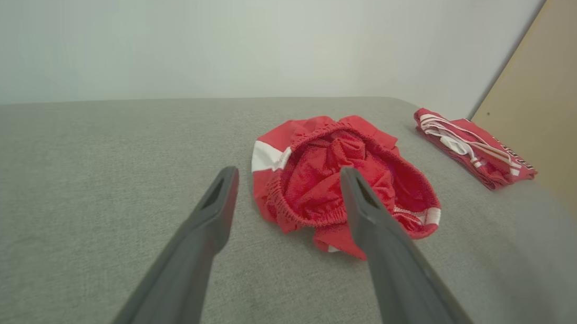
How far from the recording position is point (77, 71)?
0.45m

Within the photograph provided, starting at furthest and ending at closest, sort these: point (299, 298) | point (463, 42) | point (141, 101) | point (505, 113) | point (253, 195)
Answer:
1. point (505, 113)
2. point (463, 42)
3. point (141, 101)
4. point (253, 195)
5. point (299, 298)

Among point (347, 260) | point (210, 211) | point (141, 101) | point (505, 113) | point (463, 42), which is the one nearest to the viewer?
point (210, 211)

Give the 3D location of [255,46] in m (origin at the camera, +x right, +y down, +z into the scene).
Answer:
(-0.077, -0.270, 0.590)

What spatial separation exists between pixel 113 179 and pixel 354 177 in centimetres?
22.5

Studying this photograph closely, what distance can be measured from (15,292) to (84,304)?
0.142 feet

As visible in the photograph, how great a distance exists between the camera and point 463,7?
0.82 metres

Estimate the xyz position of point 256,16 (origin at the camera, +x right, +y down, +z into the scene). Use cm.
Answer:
(-7.0, -32.1, 55.2)

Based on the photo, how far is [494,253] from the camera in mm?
282

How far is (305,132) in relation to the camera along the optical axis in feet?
0.80

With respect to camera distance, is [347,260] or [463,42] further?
[463,42]

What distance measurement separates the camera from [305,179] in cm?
22.6

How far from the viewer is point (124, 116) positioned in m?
0.32

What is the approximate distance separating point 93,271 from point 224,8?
52.6 centimetres

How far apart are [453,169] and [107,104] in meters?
0.52

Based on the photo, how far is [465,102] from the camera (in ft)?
3.79

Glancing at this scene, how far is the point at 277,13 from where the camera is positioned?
1.874ft

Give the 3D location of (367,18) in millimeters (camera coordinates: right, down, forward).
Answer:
(213, -388, 688)

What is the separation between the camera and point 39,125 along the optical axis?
266 mm

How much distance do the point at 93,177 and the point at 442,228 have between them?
0.36m

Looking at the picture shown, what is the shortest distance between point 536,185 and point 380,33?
1.763ft

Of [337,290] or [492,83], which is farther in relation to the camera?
[492,83]
